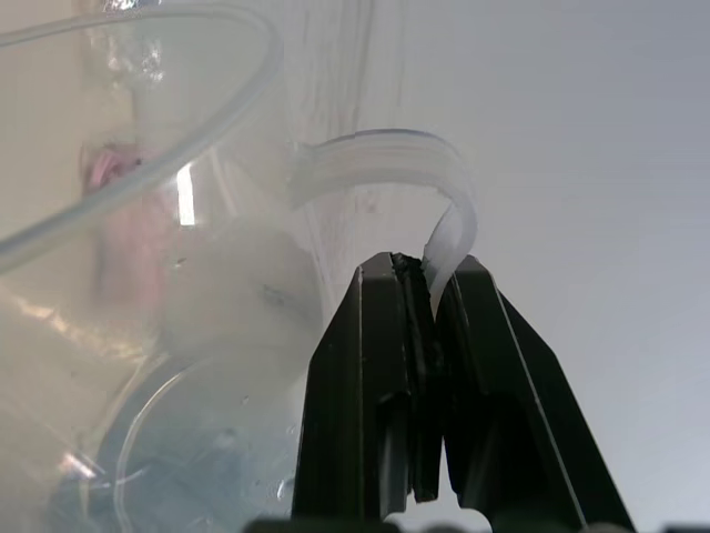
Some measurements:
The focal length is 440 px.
Input: Depth reading at pixel [335, 315]? Measure in inches. A rough figure will do.
Output: Approximately 3 inches.
Input: How far away does pixel [507, 393] sit from the point where this was shot? Measure in inches. A rough figure will do.
Output: Approximately 2 inches.
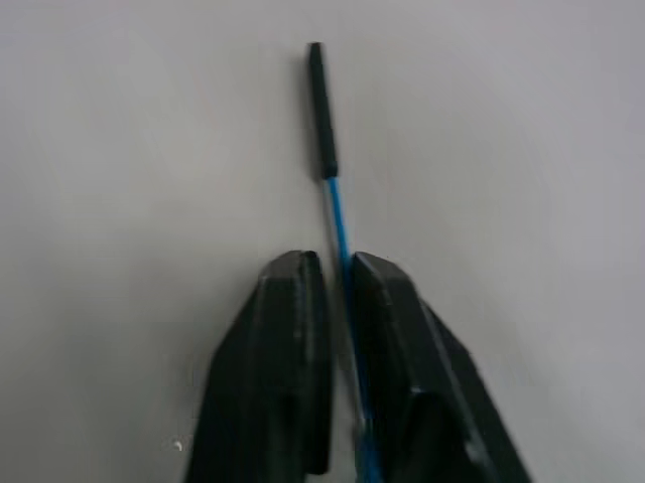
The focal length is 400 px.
Input: Depth reading at pixel [385, 161]? Measure in inches. A rough figure will do.
Output: Approximately 4 inches.
Input: How far away does pixel [316, 155] sit from the point where this was shot? Measure in inches. A rough figure will do.
Output: Approximately 4 inches.
